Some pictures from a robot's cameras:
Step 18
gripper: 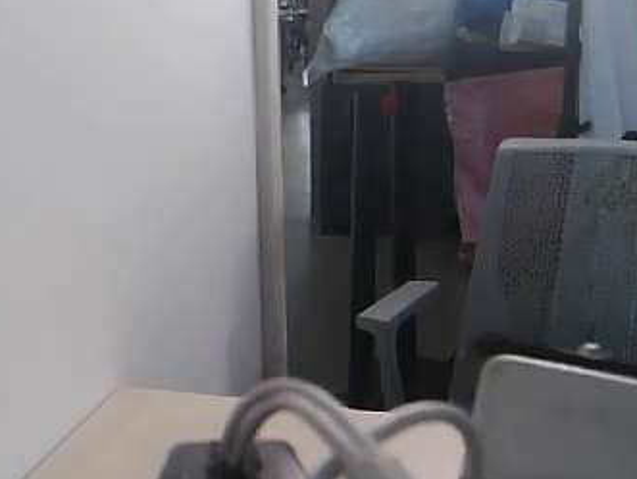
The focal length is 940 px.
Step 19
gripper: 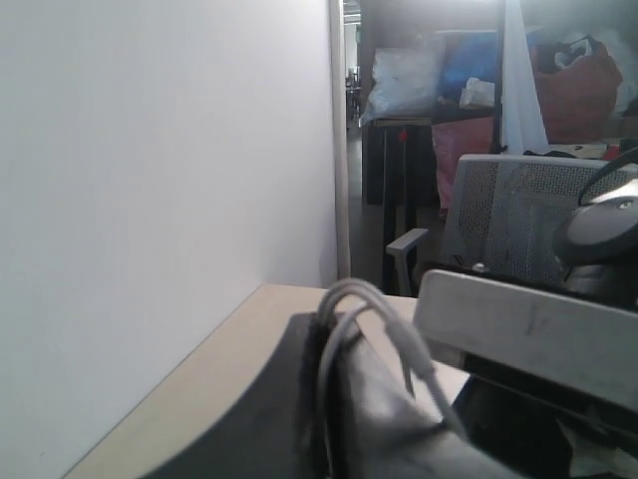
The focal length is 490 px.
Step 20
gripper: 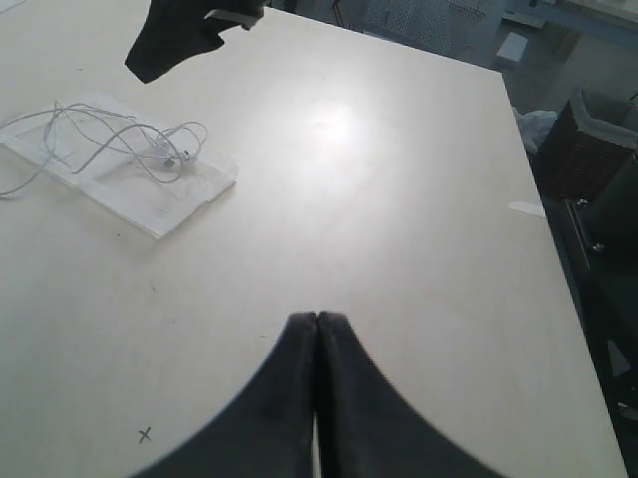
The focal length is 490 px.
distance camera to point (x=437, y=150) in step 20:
1.9 feet
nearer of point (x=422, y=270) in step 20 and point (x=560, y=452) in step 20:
point (x=560, y=452) in step 20
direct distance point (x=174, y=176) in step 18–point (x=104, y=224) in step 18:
0.6 feet
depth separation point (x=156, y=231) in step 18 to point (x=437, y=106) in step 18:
7.2 feet
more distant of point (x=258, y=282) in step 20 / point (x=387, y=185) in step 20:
point (x=387, y=185) in step 20
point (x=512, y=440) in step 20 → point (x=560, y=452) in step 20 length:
0.1 feet
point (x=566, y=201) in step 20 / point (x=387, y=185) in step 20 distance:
0.6 feet
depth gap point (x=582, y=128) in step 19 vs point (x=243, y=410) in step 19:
8.8 feet
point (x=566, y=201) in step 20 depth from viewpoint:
1.7 feet
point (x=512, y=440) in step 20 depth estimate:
1.1 feet
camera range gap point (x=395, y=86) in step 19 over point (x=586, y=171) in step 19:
6.9 feet
